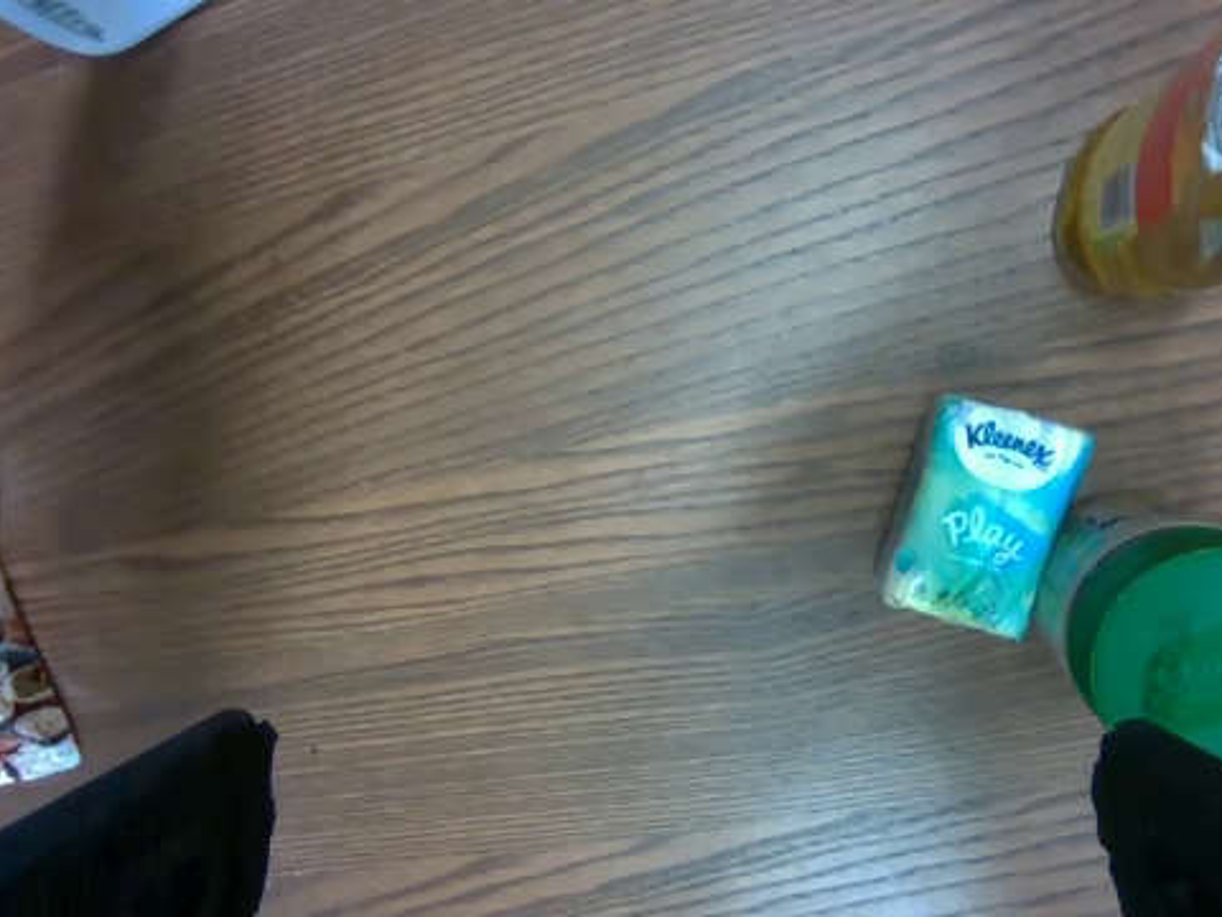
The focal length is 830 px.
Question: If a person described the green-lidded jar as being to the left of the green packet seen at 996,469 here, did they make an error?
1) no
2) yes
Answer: 2

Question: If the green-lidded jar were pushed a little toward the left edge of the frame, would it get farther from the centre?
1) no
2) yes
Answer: 1

